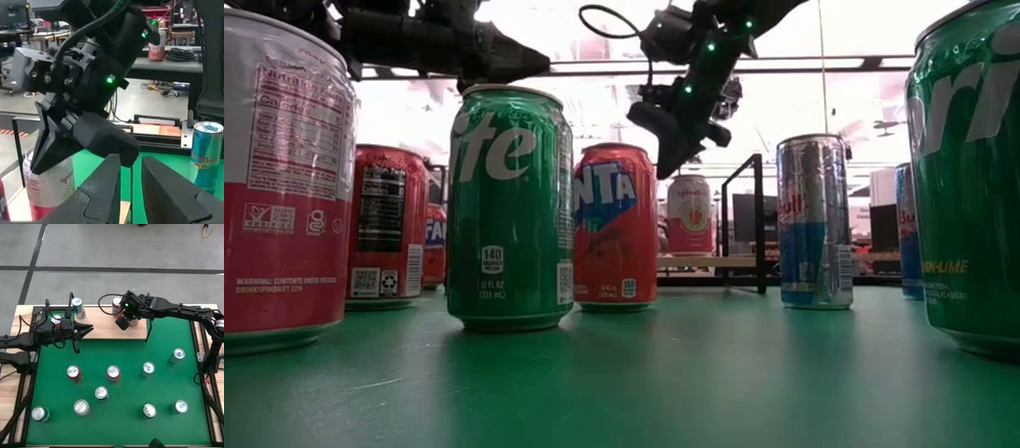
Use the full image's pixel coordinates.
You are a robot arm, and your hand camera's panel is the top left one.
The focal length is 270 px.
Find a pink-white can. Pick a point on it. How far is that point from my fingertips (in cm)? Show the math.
Where the fingertips would meet: pixel (130, 166), depth ≈ 11.0 cm
Pink-white can: pixel (46, 196), depth ≈ 37.0 cm
Forward = object depth − fingertip depth = 37.0 − 11.0 = 26.0 cm
Right of the fingertips ≈ -9.2 cm
Down from the fingertips ≈ 8.7 cm
Total distance = √(forward² + right² + down²) = √(26.0² + (-9.2)² + 8.7²) = 28.9 cm
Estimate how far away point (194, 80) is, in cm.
95.1
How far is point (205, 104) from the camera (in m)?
0.60
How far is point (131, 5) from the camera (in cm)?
27.9
